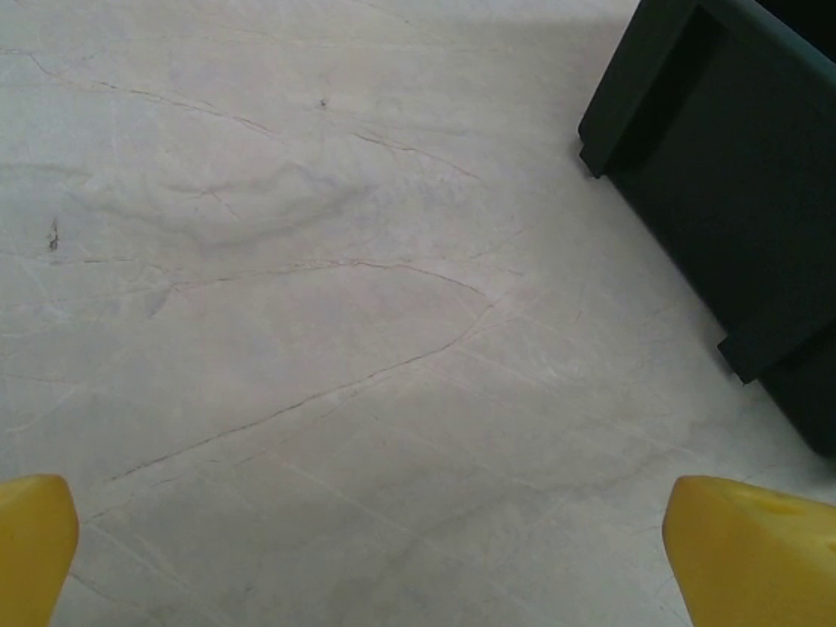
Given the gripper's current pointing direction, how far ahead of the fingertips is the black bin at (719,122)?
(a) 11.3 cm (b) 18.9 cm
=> (a)
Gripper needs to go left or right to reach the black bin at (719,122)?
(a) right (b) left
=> (a)
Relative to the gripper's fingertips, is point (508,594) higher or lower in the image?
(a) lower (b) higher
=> (a)
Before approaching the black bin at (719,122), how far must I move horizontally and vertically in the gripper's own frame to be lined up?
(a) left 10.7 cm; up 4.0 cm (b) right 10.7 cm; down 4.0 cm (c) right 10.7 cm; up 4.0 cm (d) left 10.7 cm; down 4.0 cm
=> (c)
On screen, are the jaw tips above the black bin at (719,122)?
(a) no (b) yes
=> (a)
